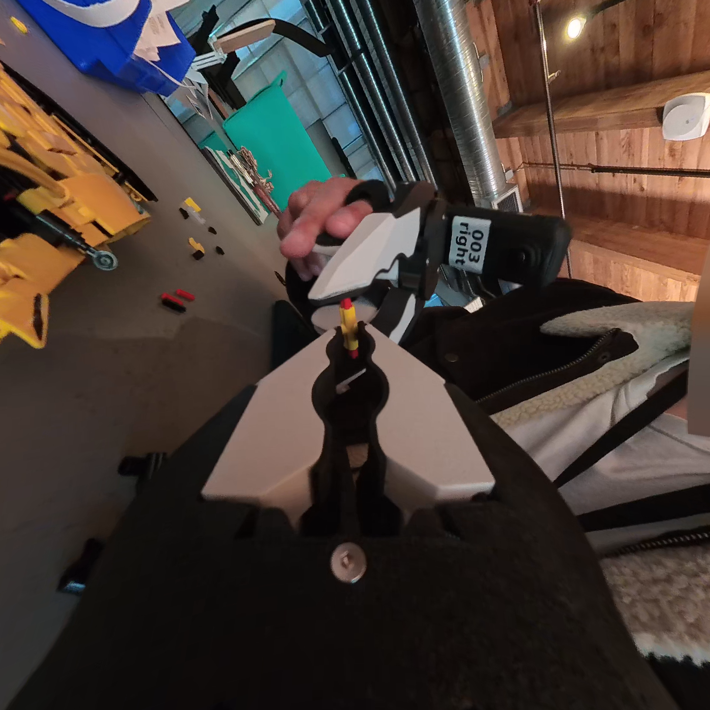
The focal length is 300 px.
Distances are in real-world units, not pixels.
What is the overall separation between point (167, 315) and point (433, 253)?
0.194 m

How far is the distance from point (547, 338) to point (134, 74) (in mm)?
562

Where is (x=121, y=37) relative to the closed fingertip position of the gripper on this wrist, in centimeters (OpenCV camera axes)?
(-22.8, -29.6, 13.9)

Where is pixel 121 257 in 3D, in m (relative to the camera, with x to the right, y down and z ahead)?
(-0.156, -0.065, 0.200)

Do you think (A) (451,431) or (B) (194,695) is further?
(A) (451,431)

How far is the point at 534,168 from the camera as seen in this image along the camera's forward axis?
12.238ft

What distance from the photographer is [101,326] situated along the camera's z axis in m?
0.156

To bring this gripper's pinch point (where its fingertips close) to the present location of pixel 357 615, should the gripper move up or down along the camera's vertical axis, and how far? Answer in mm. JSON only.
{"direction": "down", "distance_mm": 53}

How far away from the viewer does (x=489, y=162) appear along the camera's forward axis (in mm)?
3286

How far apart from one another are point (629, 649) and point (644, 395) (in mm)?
324

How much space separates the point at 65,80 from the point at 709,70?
3.513 metres

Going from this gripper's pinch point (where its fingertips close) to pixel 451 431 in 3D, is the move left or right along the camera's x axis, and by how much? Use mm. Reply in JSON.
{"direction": "right", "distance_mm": 26}

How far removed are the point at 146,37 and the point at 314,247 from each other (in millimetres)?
445

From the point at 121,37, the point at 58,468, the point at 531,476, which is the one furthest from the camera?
the point at 121,37

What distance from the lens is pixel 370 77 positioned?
4845mm

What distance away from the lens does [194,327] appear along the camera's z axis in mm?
228

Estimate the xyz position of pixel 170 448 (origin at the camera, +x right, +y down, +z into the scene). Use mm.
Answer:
(-93, 47, 151)

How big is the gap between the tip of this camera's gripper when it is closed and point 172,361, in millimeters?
121

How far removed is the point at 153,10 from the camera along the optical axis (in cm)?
34.6

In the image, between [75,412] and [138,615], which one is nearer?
[138,615]

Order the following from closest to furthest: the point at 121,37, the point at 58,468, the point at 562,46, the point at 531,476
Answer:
the point at 531,476 < the point at 58,468 < the point at 121,37 < the point at 562,46

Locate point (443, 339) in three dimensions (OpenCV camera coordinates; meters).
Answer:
(0.114, -0.020, 0.386)

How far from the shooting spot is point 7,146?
0.081 meters

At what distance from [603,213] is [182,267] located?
4.428 meters

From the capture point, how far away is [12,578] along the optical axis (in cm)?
8.3

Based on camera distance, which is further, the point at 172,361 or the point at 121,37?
the point at 121,37

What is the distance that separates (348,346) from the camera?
0.141 meters
